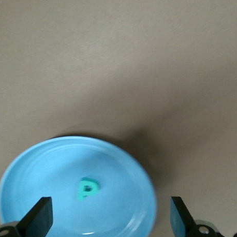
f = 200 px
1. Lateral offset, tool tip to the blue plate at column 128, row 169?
right by 15 mm
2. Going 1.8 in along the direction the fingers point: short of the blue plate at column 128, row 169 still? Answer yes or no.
yes
